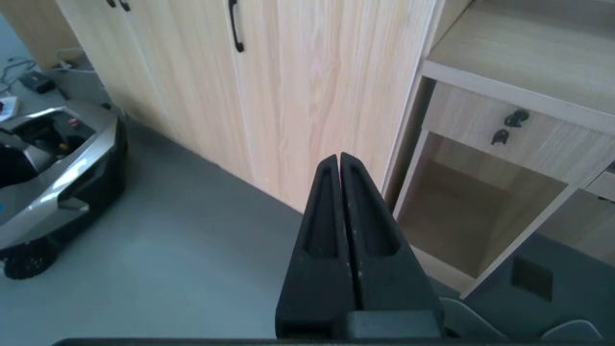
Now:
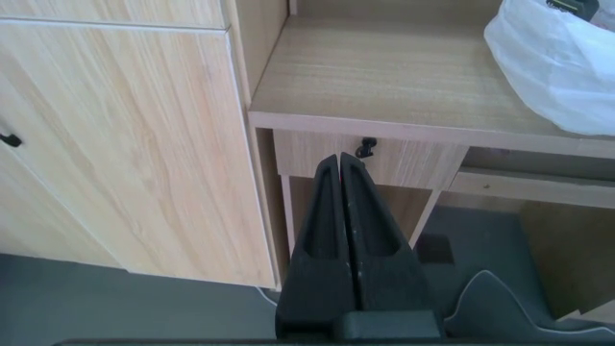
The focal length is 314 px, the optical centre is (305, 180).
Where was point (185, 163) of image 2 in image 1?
[351, 96]
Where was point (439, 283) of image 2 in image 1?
[525, 309]
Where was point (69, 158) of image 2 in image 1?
[267, 70]
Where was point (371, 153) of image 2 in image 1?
[519, 125]
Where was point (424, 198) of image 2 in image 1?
[553, 193]
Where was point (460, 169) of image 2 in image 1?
[607, 169]
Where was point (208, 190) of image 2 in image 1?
[356, 126]
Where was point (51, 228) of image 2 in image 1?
[221, 128]
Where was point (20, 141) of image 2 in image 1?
[243, 49]
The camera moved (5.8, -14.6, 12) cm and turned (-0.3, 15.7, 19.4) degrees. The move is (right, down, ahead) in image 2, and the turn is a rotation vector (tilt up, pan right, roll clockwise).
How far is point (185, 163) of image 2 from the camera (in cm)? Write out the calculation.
Same point in image 1: (351, 96)
Lens distortion: small
With the camera's turn undone = (351, 96) rotated by (0.3, -15.7, -19.4) degrees = (235, 97)
Shift in y = 97 - 163 = -66 px
Pixels from centre = 97 - 180 = -83 px
Depth = (focal length * move down - pixels from centre * move ahead) / shift = (314 * (-14.6) - (-83) * 12) / (-66) = (-4584.4 - (-996)) / (-66) = -3588.4 / (-66) = 54.4 cm
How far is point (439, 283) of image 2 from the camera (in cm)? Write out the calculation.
Same point in image 1: (525, 309)
Lens distortion: small
With the camera's turn undone = (525, 309) rotated by (0.3, -15.7, -19.4) degrees = (440, 233)
Shift in y = 233 - 283 = -50 px
Pixels from centre = 233 - 180 = 53 px
Depth = (focal length * move down - pixels from centre * move ahead) / shift = (314 * (-14.6) - 53 * 12) / (-50) = (-4584.4 - 636) / (-50) = -5220.4 / (-50) = 104.4 cm
